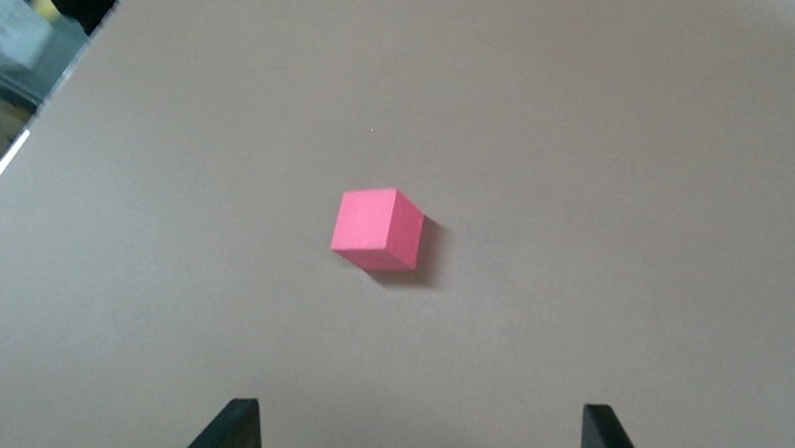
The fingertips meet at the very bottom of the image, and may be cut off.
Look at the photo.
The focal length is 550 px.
Is the red cube sitting left or right of the fingertips?
left
Range to the red cube, in cm?
48.5 centimeters
Given the wrist camera frame, should the end effector be moved up or down to point directly at the red cube?
up
